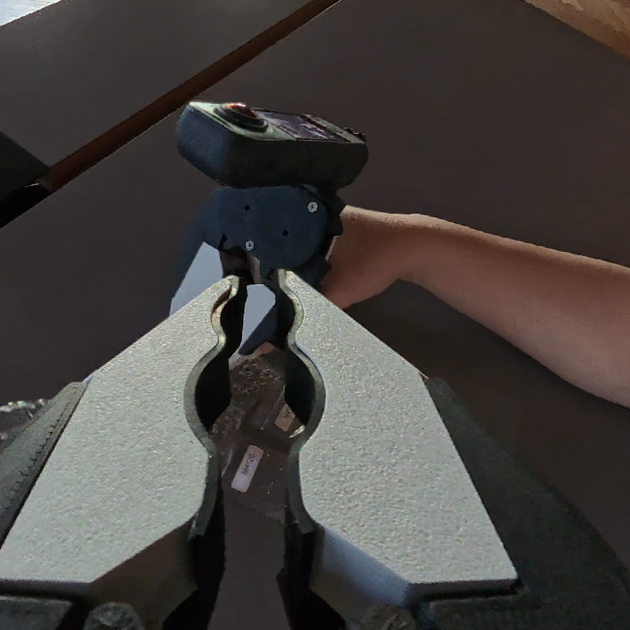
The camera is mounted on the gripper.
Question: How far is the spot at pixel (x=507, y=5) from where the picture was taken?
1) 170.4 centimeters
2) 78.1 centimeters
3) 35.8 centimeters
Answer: 2)

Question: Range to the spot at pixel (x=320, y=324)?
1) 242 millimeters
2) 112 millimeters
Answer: 2)

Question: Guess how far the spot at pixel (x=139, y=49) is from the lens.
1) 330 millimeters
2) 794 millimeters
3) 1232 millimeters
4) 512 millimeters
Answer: 4)

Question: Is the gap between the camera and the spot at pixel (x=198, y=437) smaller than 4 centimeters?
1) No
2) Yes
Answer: 1)

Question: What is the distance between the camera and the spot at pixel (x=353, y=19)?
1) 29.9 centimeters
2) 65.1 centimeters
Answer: 2)

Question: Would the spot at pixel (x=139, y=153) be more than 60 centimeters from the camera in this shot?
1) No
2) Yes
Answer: 1)

